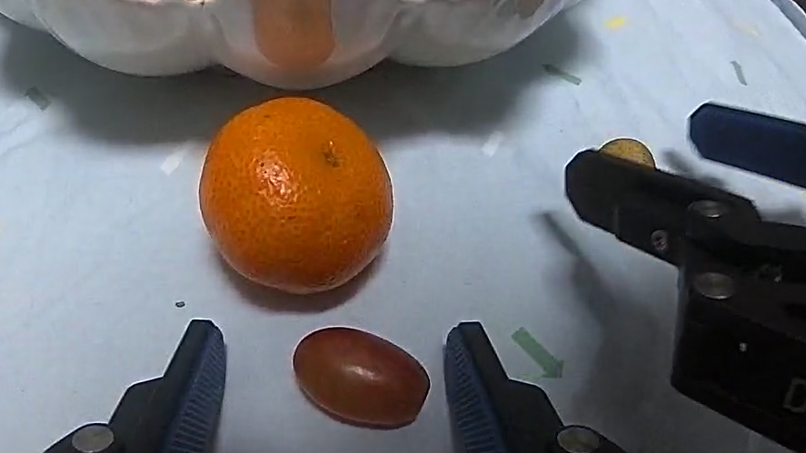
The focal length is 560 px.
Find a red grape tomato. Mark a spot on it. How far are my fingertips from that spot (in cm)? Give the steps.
Where the fingertips would meet: pixel (332, 339), depth ≈ 13.1 cm
Red grape tomato: pixel (360, 377), depth ≈ 10.8 cm
Forward = object depth - fingertip depth = 10.8 - 13.1 = -2.3 cm
Right of the fingertips ≈ 0.6 cm
Down from the fingertips ≈ 0.2 cm
Distance = √(forward² + right² + down²) = √((-2.3)² + 0.6² + 0.2²) = 2.4 cm
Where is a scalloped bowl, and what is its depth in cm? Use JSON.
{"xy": [532, 3], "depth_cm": 13.0}
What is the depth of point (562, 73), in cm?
19.1
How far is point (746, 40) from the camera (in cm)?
21.6
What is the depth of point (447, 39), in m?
0.138
